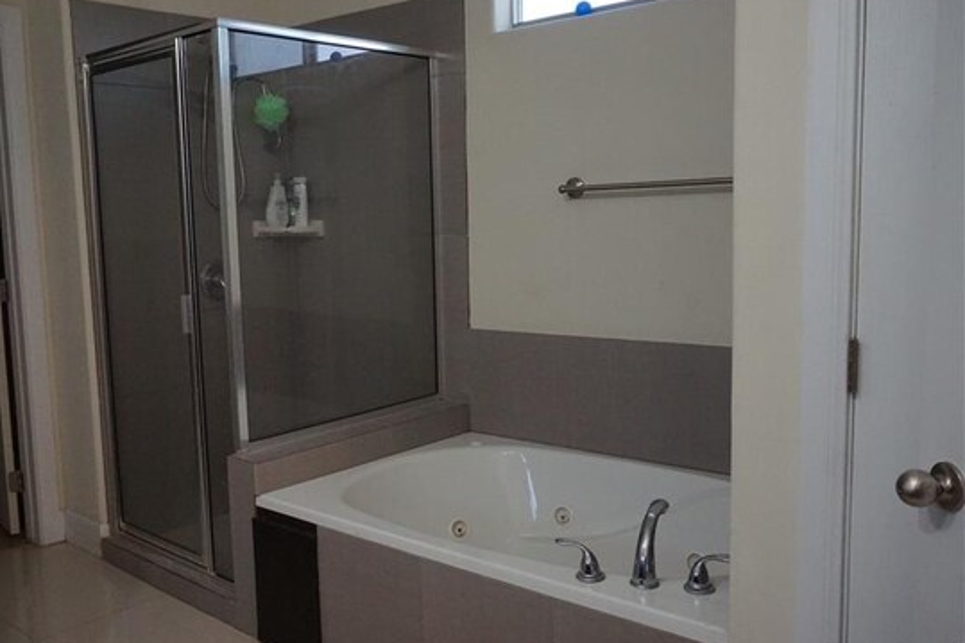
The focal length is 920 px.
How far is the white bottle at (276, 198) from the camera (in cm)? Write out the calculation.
Edges: (277, 174), (277, 229)
Actual size ~ 18.1 cm
Size in pixels = 229 - 174 = 55 px
Depth = focal length * actual size / size in pixels = 920 * 18.1 / 55 = 302.8 cm
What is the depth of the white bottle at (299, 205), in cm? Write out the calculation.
Edges: (298, 176), (300, 228)
Actual size ~ 17.6 cm
Size in pixels = sqrt((300 - 298)**2 + (228 - 176)**2) = 52 px
Depth = focal length * actual size / size in pixels = 920 * 17.6 / 52 = 311.4 cm
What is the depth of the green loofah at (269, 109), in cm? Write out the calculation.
Edges: (271, 92), (271, 132)
Actual size ~ 12.8 cm
Size in pixels = 132 - 92 = 40 px
Depth = focal length * actual size / size in pixels = 920 * 12.8 / 40 = 294.4 cm
